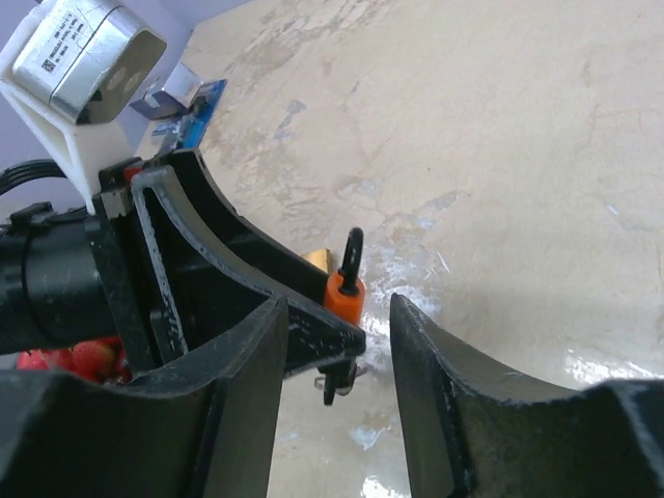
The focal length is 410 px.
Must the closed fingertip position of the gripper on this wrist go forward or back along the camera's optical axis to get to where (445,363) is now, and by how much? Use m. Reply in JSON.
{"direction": "back", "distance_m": 0.065}

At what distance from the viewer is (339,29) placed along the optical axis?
0.499 m

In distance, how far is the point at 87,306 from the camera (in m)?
0.165

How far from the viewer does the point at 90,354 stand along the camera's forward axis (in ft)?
1.319

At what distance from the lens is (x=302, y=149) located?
1.473 feet

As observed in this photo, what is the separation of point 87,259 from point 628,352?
27.8cm

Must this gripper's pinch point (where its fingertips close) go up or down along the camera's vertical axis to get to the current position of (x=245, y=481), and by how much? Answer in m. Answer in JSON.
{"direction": "down", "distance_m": 0.033}

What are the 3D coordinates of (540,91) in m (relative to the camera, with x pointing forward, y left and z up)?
(0.319, -0.158, 0.129)

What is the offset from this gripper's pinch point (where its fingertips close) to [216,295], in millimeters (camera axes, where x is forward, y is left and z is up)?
(18, 49, 2)

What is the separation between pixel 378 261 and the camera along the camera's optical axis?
34.2 cm

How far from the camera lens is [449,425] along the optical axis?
0.225 feet

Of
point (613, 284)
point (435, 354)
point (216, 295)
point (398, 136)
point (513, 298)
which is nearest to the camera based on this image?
point (435, 354)

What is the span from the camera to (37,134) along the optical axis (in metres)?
0.137

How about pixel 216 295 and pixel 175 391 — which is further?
pixel 216 295

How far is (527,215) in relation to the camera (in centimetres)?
28.8

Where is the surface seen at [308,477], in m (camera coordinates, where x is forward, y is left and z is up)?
(0.303, 0.024, -0.166)

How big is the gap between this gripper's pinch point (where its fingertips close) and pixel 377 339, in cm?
17.6

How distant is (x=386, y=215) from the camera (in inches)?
13.97

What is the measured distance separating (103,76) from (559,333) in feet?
0.875

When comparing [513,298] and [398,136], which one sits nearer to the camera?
[513,298]

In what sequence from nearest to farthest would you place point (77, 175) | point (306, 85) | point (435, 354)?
point (435, 354)
point (77, 175)
point (306, 85)

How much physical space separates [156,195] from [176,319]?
0.047m

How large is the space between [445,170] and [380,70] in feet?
0.532

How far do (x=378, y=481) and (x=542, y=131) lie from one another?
0.919 ft

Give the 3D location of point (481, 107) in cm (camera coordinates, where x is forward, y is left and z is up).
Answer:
(34.4, -12.0, 12.5)

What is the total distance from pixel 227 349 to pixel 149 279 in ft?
0.274

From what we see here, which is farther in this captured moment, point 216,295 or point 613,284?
point 613,284
